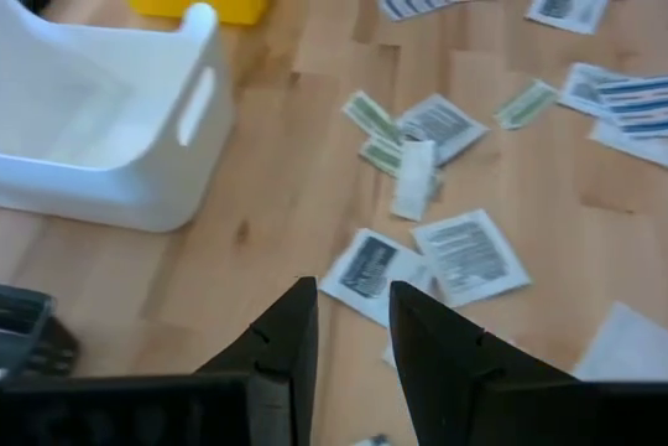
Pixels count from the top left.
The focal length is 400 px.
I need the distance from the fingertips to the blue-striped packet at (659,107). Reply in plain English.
The gap is 32.1 centimetres.
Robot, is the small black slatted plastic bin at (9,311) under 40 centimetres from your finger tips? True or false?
true
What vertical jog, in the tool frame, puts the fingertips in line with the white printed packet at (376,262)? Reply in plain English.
It's 5.0 centimetres down.
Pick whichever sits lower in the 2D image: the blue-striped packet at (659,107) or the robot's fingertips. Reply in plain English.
In the 2D image, the robot's fingertips appear lower than the blue-striped packet at (659,107).
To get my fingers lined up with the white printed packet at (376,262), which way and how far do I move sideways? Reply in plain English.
2.3 centimetres right, roughly.
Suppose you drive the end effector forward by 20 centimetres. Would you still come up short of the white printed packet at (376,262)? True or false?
false
